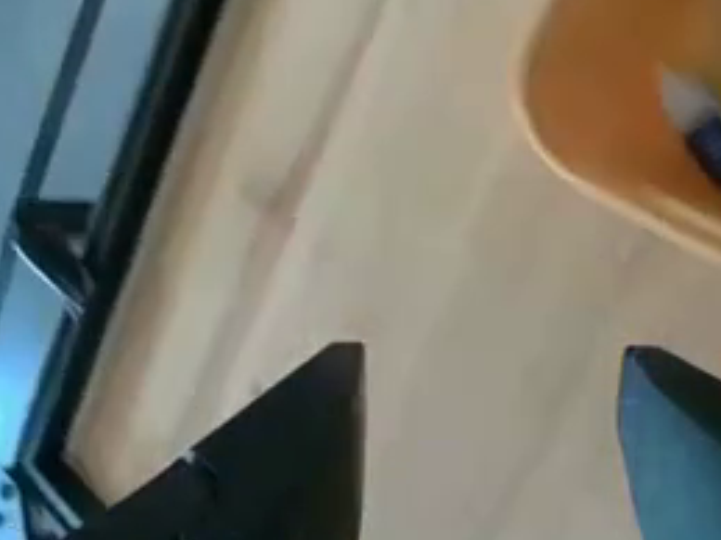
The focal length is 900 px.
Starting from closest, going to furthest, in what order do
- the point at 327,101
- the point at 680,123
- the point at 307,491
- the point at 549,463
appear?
the point at 307,491, the point at 680,123, the point at 549,463, the point at 327,101

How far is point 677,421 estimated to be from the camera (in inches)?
3.38

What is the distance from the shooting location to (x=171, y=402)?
1.580 ft

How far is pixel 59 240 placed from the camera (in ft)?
1.656

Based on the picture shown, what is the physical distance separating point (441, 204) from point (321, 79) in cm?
9.2

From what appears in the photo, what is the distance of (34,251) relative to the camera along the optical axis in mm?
496

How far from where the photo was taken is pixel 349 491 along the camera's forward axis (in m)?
0.094

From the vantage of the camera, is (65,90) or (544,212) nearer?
(544,212)

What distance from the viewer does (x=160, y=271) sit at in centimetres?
49.1

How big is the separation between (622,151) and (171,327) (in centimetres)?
27.5

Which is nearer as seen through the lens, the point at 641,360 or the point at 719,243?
the point at 641,360

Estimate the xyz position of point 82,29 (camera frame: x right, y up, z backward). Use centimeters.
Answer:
(-57.4, 50.1, -189.1)

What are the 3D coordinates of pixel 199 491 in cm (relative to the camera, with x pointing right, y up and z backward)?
(-1.2, -1.6, -6.9)

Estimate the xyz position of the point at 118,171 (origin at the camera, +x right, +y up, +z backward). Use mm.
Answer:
(-128, 53, -490)

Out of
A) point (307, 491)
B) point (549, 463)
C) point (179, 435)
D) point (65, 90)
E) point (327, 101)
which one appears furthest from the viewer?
point (65, 90)

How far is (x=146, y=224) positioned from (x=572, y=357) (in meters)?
0.256

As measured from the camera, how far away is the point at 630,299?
0.331 m

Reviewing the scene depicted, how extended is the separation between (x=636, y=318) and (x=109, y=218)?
292 mm

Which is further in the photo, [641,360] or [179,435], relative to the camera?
[179,435]

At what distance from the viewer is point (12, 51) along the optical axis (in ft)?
6.704

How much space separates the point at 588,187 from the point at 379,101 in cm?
16.3

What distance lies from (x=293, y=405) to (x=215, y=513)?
0.072 feet

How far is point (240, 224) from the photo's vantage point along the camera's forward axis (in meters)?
0.455
